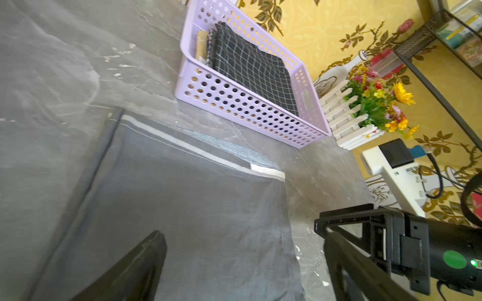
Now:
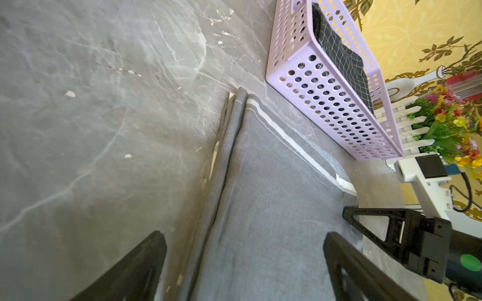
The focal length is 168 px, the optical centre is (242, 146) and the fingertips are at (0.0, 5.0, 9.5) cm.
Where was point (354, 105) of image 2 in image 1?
[259, 101]
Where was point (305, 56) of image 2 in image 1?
[193, 71]
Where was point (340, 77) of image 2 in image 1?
[230, 81]
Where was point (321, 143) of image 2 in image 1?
[249, 141]
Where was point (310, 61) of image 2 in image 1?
[199, 74]
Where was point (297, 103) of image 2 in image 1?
[213, 110]
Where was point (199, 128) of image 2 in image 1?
[88, 154]
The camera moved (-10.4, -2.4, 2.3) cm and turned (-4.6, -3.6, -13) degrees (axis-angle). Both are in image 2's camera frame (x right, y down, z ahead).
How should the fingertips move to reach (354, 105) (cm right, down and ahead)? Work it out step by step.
Match in image 1: (259, 101)
Lens distortion: small
With the camera's turn undone = (259, 101) rotated by (4.6, 3.6, 13) degrees = (282, 92)
Shift in x = 282 − 354 = -72 px
Pixels from centre = 282 − 242 = 40 px
Depth = (focal length × move right − pixels from centre × move ahead) ÷ shift = (168 × (-10.4) − 40 × 2.3) ÷ (-72) = (-1747.2 − 92) ÷ (-72) = -1839.2 ÷ (-72) = 25.5 cm
Right of the camera ≈ 17.0 cm
Down from the camera ≈ -5.8 cm
Offset = (right, down, depth) − fingertips = (17.0, -5.8, 25.5) − (0.0, 5.0, 9.5) = (17.0, -10.8, 16.0) cm
Would the fingertips close on that exact spot? no
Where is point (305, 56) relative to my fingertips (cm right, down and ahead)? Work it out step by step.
Match in image 1: (193, 71)
Lens distortion: small
With the camera's turn undone = (193, 71) rotated by (4.6, 3.6, 13) degrees = (222, 47)
Shift in x = 222 − 305 = -83 px
Pixels from centre = 222 − 242 = -20 px
Depth = (focal length × move right − pixels from centre × move ahead) ÷ shift = (168 × (-10.4) − (-20) × 2.3) ÷ (-83) = (-1747.2 − (-46)) ÷ (-83) = -1701.2 ÷ (-83) = 20.5 cm
Right of the camera ≈ 7.8 cm
Down from the camera ≈ -10.2 cm
Offset = (right, down, depth) − fingertips = (7.8, -10.2, 20.5) − (0.0, 5.0, 9.5) = (7.8, -15.2, 11.0) cm
Would the fingertips close on that exact spot? no
